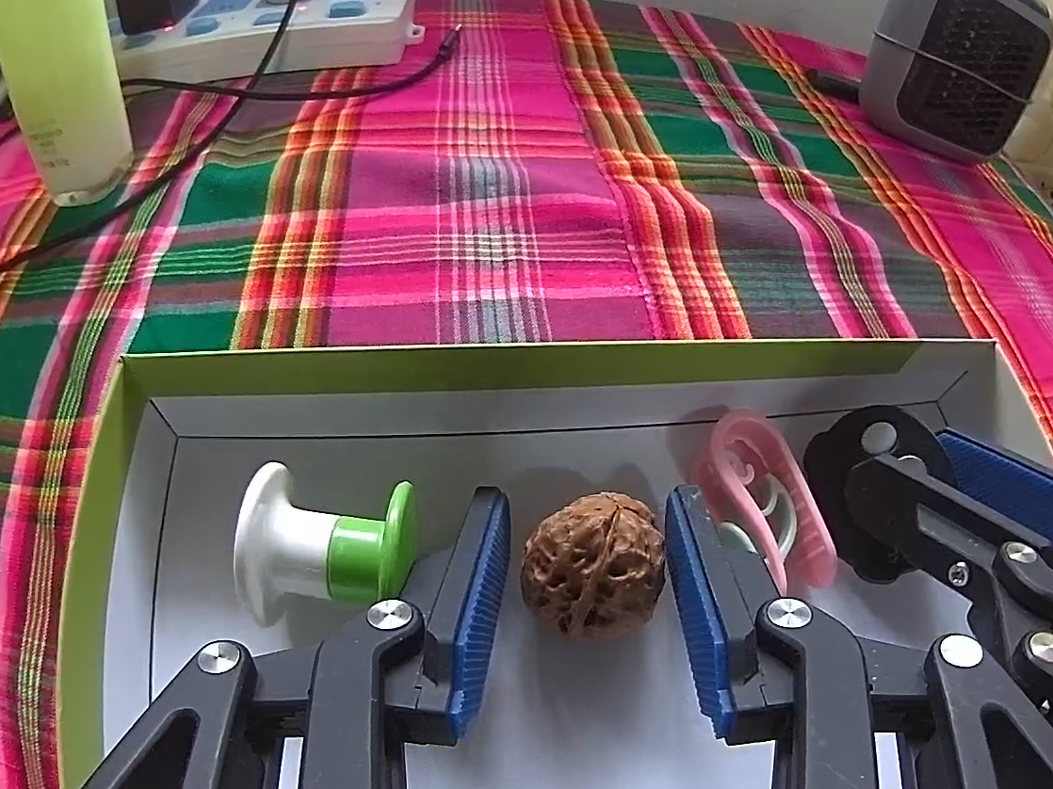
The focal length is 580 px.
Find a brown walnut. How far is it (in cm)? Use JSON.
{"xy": [594, 565], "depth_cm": 10.1}
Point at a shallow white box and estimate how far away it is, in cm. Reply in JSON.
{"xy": [548, 408], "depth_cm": 13.8}
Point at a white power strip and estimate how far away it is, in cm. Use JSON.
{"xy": [350, 40], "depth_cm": 23.6}
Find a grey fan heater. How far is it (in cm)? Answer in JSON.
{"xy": [958, 50], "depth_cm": 25.0}
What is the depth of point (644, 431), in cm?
15.0
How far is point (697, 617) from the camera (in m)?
0.09
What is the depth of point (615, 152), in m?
0.23
